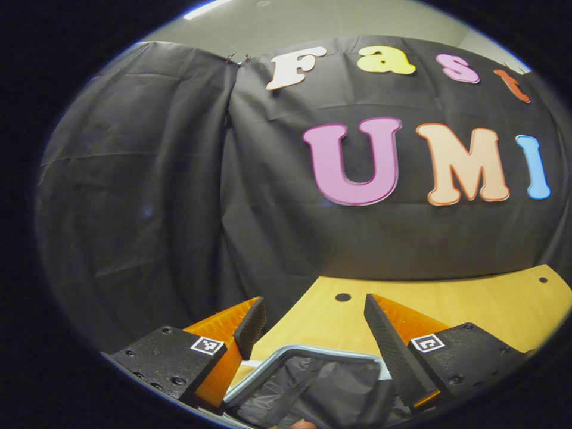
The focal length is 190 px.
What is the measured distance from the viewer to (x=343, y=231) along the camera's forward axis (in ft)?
2.02

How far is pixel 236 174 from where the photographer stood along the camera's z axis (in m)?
0.77

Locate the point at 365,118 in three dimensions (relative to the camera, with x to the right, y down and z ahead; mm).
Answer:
(243, -356, 505)

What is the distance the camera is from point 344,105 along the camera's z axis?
0.53m

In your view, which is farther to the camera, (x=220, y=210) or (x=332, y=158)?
(x=220, y=210)

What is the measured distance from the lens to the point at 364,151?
0.53 meters

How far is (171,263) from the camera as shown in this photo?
1.948 feet

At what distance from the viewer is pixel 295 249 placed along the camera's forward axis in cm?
73.1

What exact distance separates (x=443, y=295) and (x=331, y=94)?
0.86m

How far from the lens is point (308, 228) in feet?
2.23

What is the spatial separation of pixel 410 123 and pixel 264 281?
0.90 meters

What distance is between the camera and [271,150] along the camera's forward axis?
2.256 ft

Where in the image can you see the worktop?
(469,304)

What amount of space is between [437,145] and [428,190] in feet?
0.56

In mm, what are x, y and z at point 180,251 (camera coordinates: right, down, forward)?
(-401, 150, 629)

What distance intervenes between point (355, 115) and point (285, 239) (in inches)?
22.76

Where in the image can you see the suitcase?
[314, 381]

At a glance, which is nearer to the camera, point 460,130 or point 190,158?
point 460,130

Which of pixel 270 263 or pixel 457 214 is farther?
pixel 270 263
